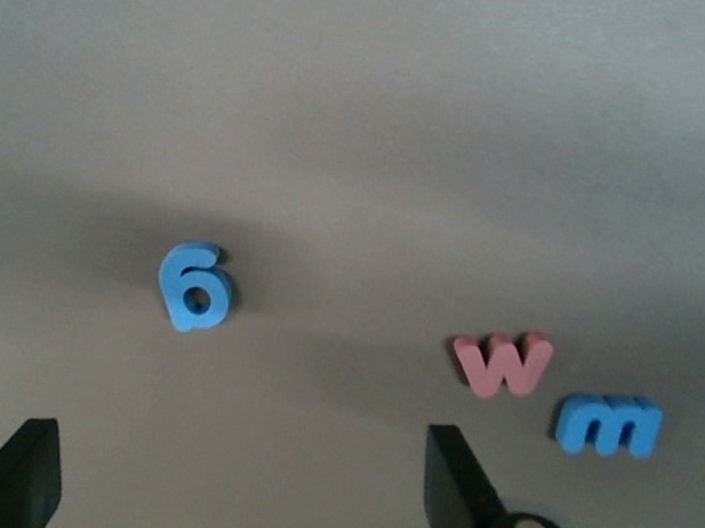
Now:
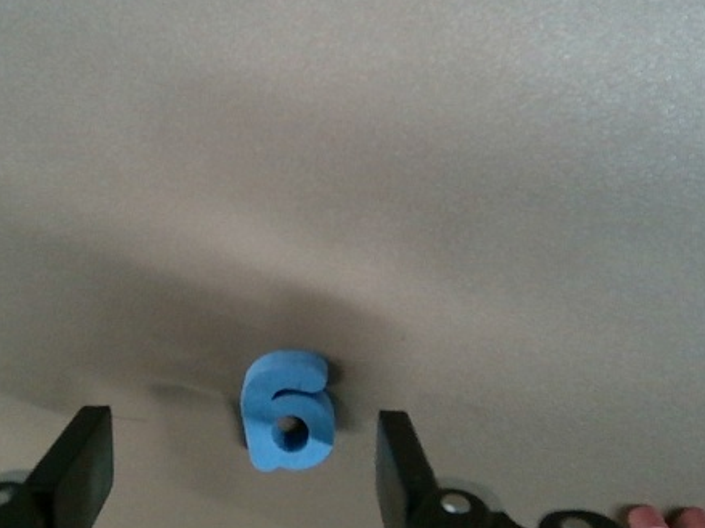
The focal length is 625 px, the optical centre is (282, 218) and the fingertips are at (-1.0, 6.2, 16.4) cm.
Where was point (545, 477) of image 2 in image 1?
[386, 320]
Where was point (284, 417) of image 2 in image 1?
[191, 288]
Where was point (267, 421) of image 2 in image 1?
[179, 292]
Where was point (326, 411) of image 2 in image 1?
[219, 280]
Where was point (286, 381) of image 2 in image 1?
[189, 261]
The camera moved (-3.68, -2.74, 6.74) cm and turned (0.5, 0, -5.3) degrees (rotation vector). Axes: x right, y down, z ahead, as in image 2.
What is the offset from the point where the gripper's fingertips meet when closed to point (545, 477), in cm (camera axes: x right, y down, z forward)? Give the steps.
Match in image 1: (386, 320)
Lens distortion: small
Without the rotation = (386, 320) rotated by (-0.5, 0, 5.3) degrees = (376, 335)
Parallax in x = 376 − 545 = -169 px
Pixels from centre = 376 − 282 = 94 px
Depth = (focal length × move right − pixels from centre × move ahead) ÷ parallax = (625 × (-3.68) − 94 × 6.74) ÷ (-169) = (-2300 − 633.56) ÷ (-169) = -2933.56 ÷ (-169) = 17.4 cm
Right of the camera = (x − centre x) × depth ÷ focal length = (545 − 282) × 17.4 ÷ 625 = 7.3 cm
Down from the camera = (y − centre y) × depth ÷ focal length = (477 − 218) × 17.4 ÷ 625 = 7.2 cm
Offset = (right, down, depth) − fingertips = (7.3, 7.2, 17.4) − (-1.0, 6.2, 16.4) = (8.3, 1.0, 1.0) cm
Between the fingers? no
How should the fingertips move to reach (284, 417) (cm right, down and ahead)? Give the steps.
Match in image 1: (191, 288)
Lens distortion: small
Without the rotation = (191, 288) rotated by (-0.5, 0, 5.3) degrees = (185, 285)
Parallax in y = 285 − 417 = -132 px
Pixels from centre = 285 − 218 = 67 px
Depth = (focal length × move down − pixels from centre × move ahead) ÷ parallax = (625 × (-2.74) − 67 × 6.74) ÷ (-132) = (-1712.5 − 451.58) ÷ (-132) = -2164.08 ÷ (-132) = 16.4 cm
Right of the camera = (x − centre x) × depth ÷ focal length = (284 − 282) × 16.4 ÷ 625 = 0.1 cm
Down from the camera = (y − centre y) × depth ÷ focal length = (417 − 218) × 16.4 ÷ 625 = 5.2 cm
Offset = (right, down, depth) − fingertips = (0.1, 5.2, 16.4) − (-1.0, 6.2, 16.4) = (1.1, -1.0, 0.0) cm
Between the fingers? yes
